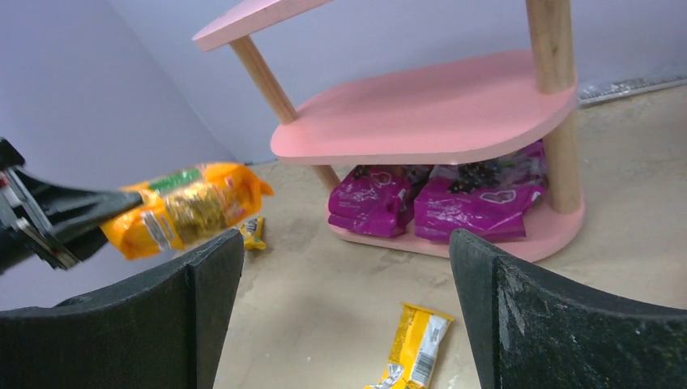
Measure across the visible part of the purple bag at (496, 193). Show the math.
Real size ≈ 14.3 cm
Edge pixels: (414, 205), (544, 187)
Apparent size = √((544 - 414)² + (205 - 187)²) = 131 px
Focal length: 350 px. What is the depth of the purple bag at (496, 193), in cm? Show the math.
Distance from the camera = focal length × real size / apparent size = 350 × 14.3 / 131 = 38.2 cm
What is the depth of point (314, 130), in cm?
47.9
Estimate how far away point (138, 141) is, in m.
0.803
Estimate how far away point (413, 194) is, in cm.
47.7
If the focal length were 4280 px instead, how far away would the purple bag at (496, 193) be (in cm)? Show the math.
Distance from the camera = focal length × real size / apparent size = 4280 × 14.3 / 131 = 467.2 cm
